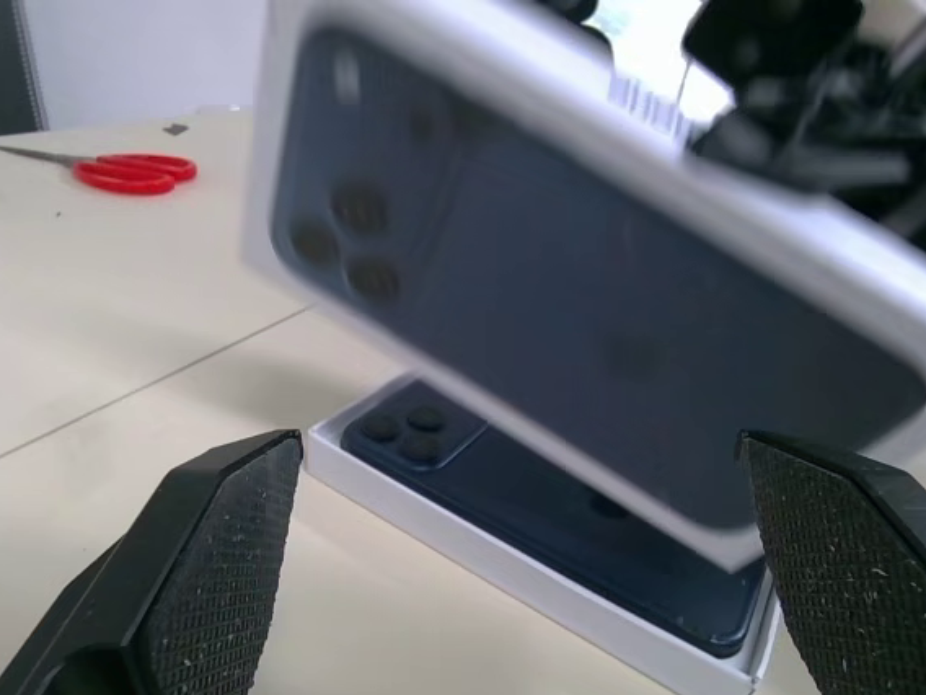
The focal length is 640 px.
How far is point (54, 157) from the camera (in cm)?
48.5
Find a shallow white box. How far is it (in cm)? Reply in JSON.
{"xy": [706, 681], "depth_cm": 18.0}
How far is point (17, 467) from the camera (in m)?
0.23
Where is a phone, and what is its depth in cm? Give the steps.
Location: (434, 447)
Edges: (363, 413), (752, 616)
Apparent size = √((752 − 363)² + (616 − 413)²) = 439 px
Physical size ≈ 14.5 cm
Depth = focal length × physical size ÷ apparent size = 640 × 14.5 ÷ 439 = 21.1 cm
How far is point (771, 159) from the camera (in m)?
0.12
